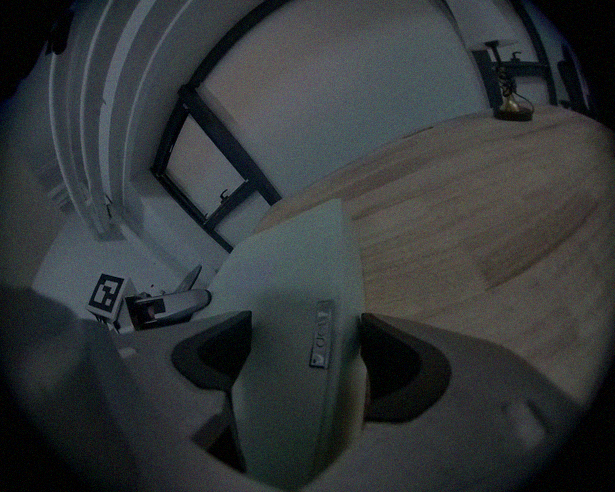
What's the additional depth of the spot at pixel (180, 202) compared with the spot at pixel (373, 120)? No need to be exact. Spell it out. Fifty-eight centimetres
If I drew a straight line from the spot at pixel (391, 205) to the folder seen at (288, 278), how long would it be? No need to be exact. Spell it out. Eighteen centimetres
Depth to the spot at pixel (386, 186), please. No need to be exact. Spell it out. Twenty-three centimetres
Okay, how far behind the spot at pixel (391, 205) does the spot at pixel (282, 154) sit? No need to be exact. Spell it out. Sixty-two centimetres
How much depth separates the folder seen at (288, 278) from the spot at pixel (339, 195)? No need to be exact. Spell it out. Twenty-one centimetres
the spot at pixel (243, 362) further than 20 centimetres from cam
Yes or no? No
